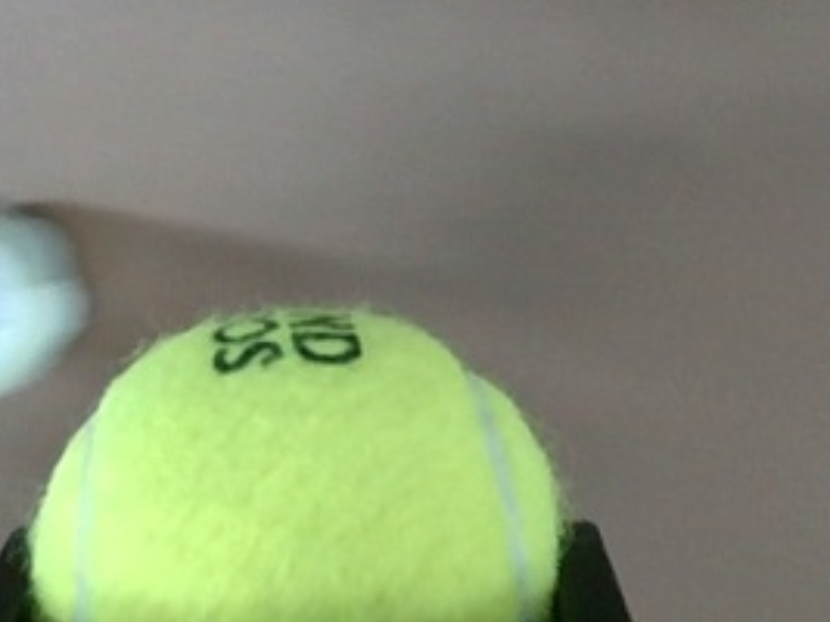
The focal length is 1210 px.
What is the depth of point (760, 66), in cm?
33.8
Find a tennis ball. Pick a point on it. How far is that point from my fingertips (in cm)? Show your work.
Where the fingertips would meet: at (304, 573), depth ≈ 16.4 cm
Tennis ball: at (296, 527), depth ≈ 12.8 cm
Forward = object depth − fingertip depth = 12.8 − 16.4 = -3.6 cm
Right of the fingertips ≈ 0.2 cm
Down from the fingertips ≈ -1.8 cm
Distance = √(forward² + right² + down²) = √((-3.6)² + 0.2² + (-1.8)²) = 4.0 cm
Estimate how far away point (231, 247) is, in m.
0.44
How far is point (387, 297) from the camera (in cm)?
41.0
